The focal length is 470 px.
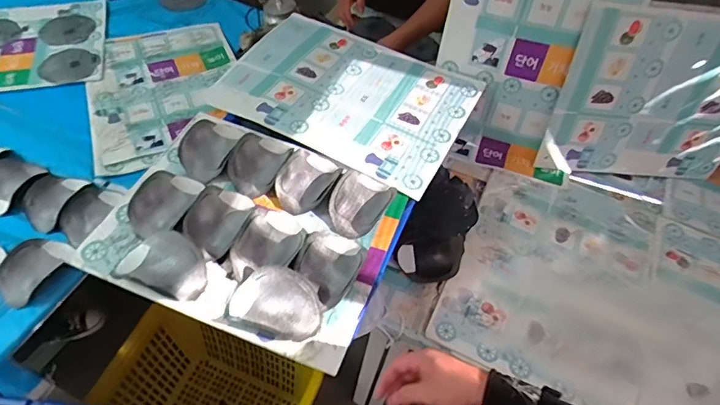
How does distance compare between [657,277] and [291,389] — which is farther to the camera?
[291,389]

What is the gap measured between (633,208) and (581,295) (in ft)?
1.117

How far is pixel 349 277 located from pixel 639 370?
63.0 centimetres

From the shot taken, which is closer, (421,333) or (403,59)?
(421,333)

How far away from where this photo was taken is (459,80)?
1.115 meters

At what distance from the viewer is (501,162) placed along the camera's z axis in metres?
1.225

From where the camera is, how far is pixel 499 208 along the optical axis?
111.0cm

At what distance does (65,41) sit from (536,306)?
1436 mm

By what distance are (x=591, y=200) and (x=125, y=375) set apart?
1.296m

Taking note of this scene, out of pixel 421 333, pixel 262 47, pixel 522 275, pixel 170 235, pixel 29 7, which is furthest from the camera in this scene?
pixel 29 7

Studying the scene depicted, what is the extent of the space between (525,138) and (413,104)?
33.6 centimetres

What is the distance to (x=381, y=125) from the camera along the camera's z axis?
1.012m

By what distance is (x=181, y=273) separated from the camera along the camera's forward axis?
2.439 ft

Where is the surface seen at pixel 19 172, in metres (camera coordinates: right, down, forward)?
(-0.756, -0.067, 1.039)

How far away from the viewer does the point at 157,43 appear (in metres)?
1.372

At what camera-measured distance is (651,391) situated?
35.32 inches

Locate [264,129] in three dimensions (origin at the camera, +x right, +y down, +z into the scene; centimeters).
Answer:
(-19.7, -15.0, 96.1)

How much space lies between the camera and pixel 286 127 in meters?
0.967

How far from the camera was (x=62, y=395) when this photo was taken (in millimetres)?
1016

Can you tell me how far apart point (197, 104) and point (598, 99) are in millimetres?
1012

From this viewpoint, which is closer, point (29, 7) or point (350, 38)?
point (350, 38)

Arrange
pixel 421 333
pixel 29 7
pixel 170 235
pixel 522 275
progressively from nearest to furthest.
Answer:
pixel 170 235 → pixel 421 333 → pixel 522 275 → pixel 29 7

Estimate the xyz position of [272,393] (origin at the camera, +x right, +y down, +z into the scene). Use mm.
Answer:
(-288, 628, 1545)
